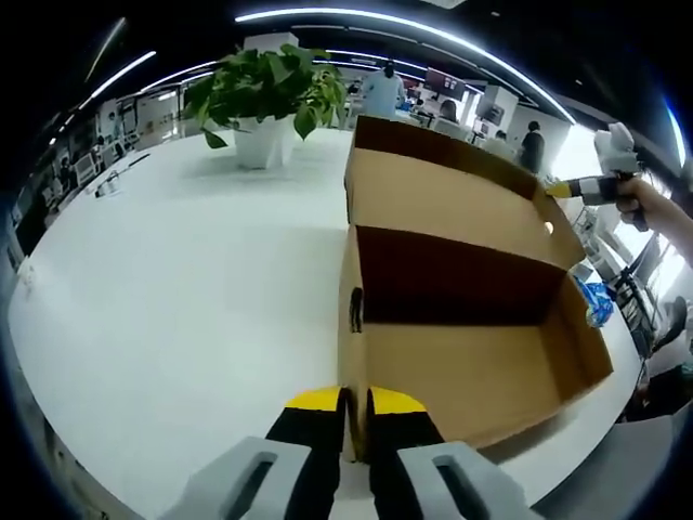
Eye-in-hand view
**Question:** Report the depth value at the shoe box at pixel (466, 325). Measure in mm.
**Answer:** 214 mm

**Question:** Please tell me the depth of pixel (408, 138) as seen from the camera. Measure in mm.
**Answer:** 234 mm

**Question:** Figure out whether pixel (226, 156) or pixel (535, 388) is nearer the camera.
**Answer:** pixel (535, 388)

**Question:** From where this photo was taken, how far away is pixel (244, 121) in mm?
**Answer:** 324 mm

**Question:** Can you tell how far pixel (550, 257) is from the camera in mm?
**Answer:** 207 mm

